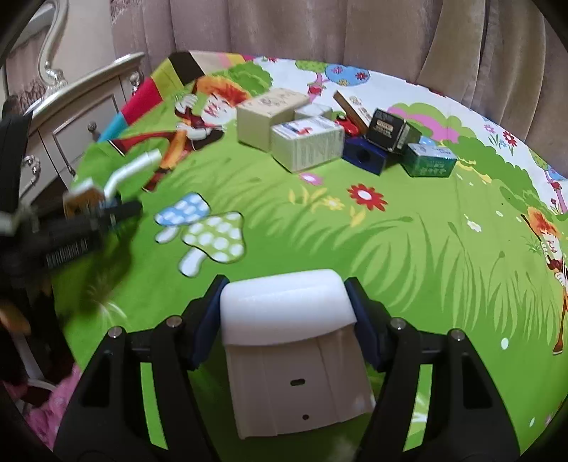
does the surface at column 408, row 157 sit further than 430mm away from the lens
no
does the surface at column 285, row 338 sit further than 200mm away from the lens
no
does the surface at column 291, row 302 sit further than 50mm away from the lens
yes
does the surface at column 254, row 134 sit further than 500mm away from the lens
no
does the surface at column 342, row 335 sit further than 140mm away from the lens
no
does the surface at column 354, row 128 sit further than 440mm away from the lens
no
